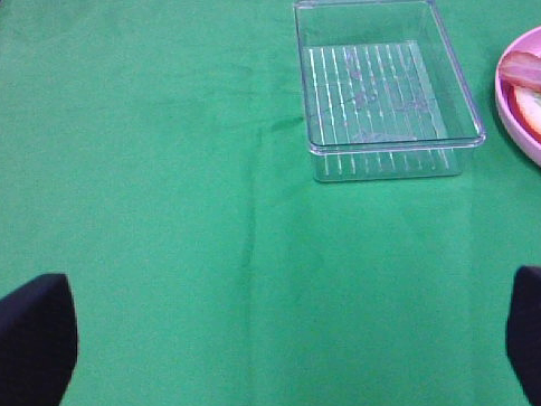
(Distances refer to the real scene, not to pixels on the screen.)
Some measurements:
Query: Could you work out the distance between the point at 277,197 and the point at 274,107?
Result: around 101 millimetres
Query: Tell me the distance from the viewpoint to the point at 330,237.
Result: around 416 millimetres
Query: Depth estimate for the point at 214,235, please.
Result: around 422 millimetres
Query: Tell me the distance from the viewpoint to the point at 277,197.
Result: around 440 millimetres
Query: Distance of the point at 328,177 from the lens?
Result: around 444 millimetres
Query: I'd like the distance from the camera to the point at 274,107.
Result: around 498 millimetres
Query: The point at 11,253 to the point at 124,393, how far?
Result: around 143 millimetres
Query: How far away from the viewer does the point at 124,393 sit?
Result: around 359 millimetres
